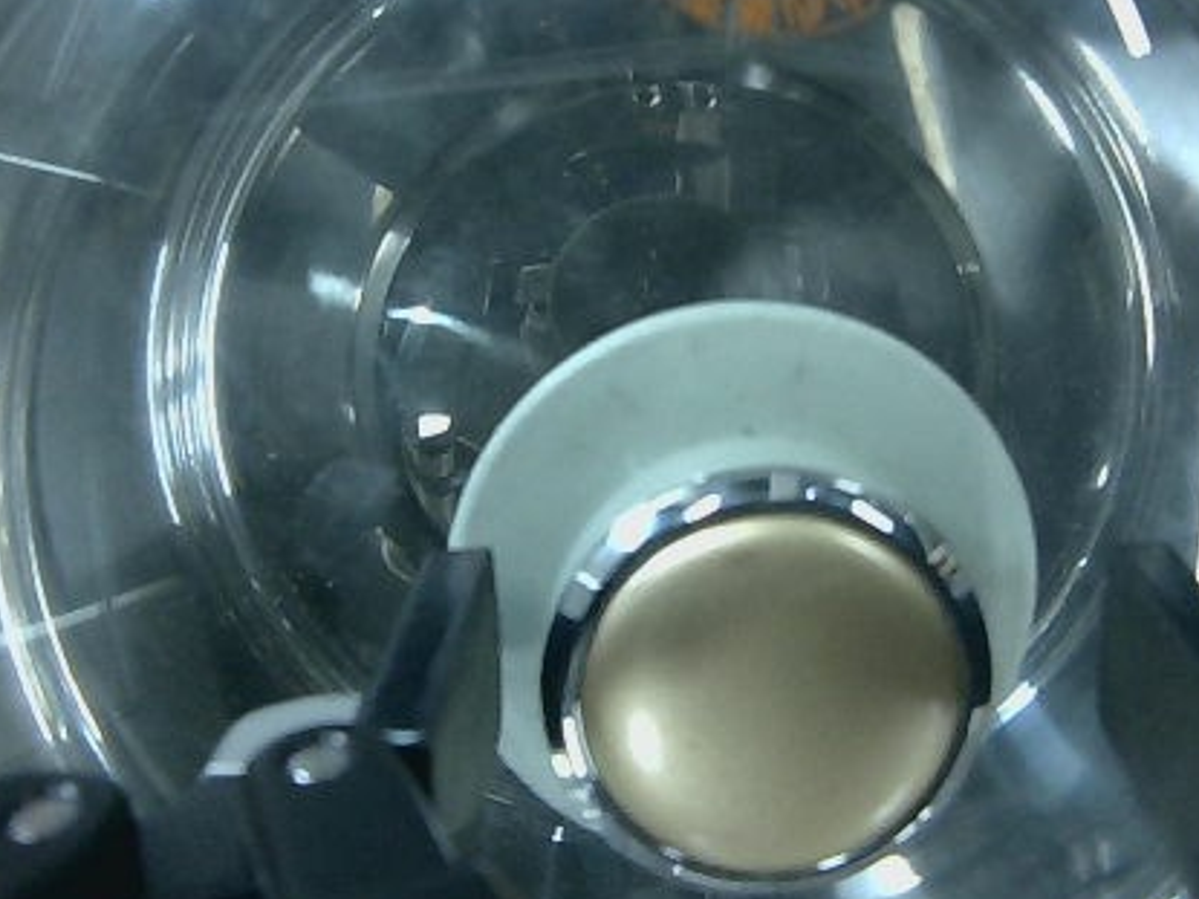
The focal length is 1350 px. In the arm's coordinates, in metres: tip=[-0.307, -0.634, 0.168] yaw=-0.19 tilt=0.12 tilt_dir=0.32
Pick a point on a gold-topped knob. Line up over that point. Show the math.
Gold-topped knob: pixel (767, 680)
Going straight down, the gripper lands at: (799, 615)
Error right in the image ≈ -0.007 m
Error up in the image ≈ 0.006 m (as if seen from straight overhead; perspective puts the point's pixel below the landing spot)
Image right, in the arm's axes = (cos(yaw), sin(yaw)) = (cos(-0.19), sin(-0.19)) = (0.982, -0.189)
Image up, in the arm's axes = (-sin(yaw), cos(yaw)) = (0.189, 0.982)
Move = error right × image right + error up × image up = -0.007 × (0.982, -0.189) + 0.006 × (0.189, 0.982) = (-0.006, 0.007) m
Goal = tip + move = (-0.307, -0.634) + (-0.006, 0.007) = (-0.313, -0.627) m
Distance to move = √((-0.006)² + 0.007²) = 0.009 m
Lined up before moving (within 0.02 m)? 0.009 < 0.02, so yes
